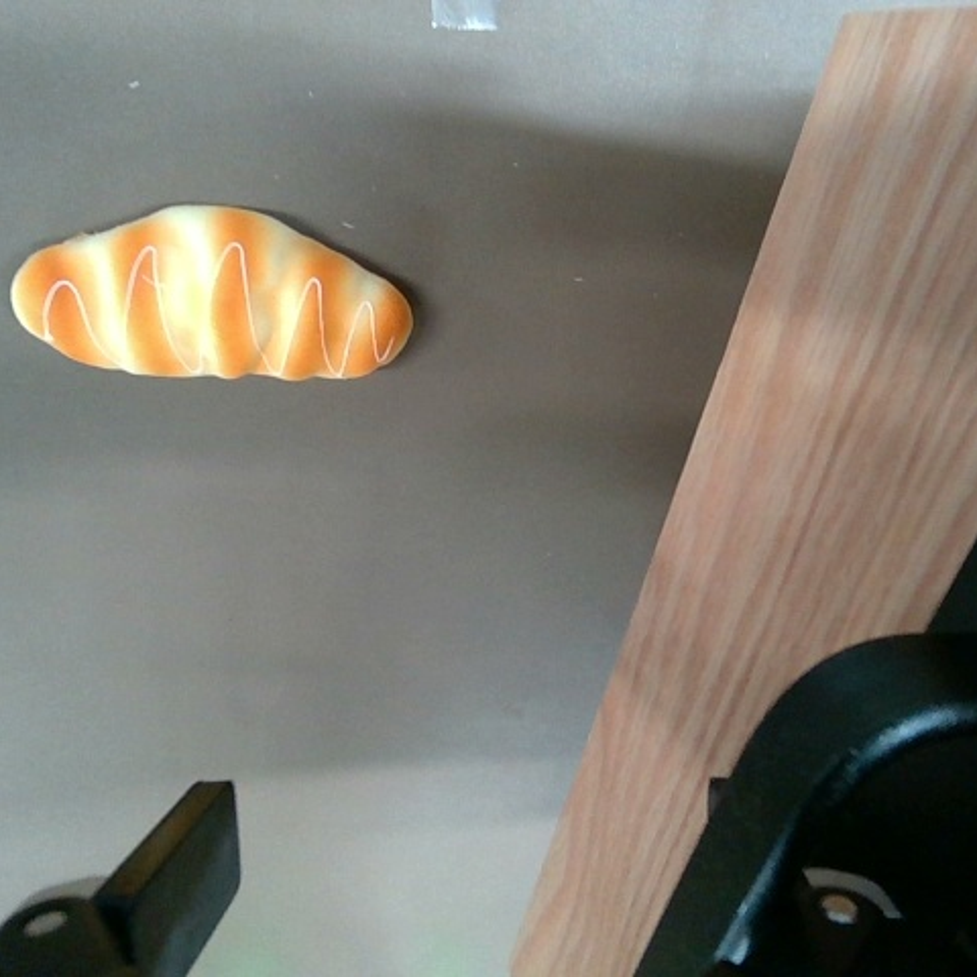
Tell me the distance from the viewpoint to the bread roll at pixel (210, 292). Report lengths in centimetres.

About 26.8 cm from the camera.

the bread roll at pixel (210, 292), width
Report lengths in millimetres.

I'd put it at 59 mm.

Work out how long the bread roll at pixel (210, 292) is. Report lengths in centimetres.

around 13.3 cm

